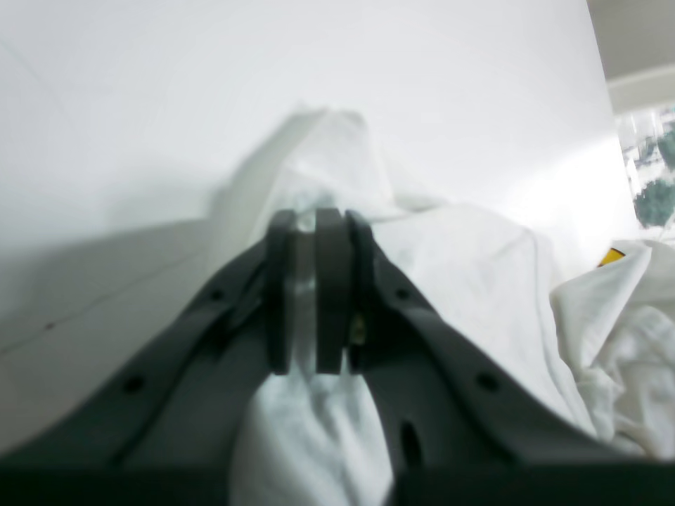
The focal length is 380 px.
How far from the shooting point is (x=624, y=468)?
0.043m

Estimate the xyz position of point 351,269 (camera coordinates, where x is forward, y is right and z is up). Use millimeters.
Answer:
(96, 3, -4)

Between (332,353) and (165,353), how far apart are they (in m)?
0.043

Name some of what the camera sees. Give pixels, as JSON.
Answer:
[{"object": "shirt", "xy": [491, 296]}]

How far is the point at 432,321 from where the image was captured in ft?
0.257

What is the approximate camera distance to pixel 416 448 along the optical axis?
78 millimetres

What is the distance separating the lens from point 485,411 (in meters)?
0.058

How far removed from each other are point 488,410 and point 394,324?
0.091 ft

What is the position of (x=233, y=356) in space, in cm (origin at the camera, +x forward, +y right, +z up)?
(8.2, -2.3, -2.3)

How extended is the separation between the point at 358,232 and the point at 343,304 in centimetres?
2.1

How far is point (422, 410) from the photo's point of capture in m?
0.073

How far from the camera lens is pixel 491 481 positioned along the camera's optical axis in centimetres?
4.1

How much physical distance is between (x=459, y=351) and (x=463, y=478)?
0.105ft

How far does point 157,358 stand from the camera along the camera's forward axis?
0.065 m

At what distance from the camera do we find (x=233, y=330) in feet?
0.259
